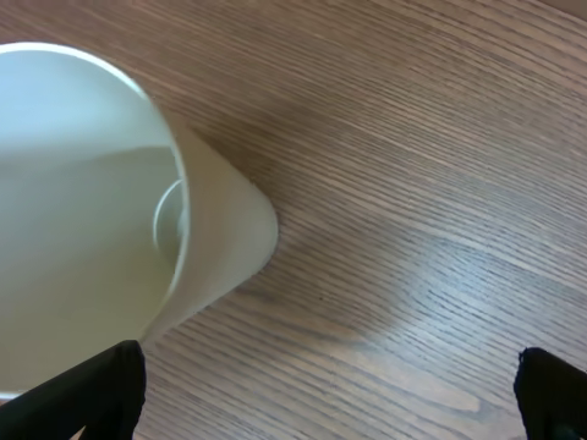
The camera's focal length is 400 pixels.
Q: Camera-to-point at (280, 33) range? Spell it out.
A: twenty-eight centimetres
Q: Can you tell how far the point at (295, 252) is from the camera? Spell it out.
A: twenty-seven centimetres
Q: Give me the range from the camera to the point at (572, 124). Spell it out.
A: twenty-four centimetres
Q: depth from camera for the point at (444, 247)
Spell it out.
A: twenty-five centimetres
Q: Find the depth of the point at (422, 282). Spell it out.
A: twenty-five centimetres
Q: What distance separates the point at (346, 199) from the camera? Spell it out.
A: twenty-six centimetres
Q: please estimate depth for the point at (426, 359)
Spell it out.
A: twenty-five centimetres
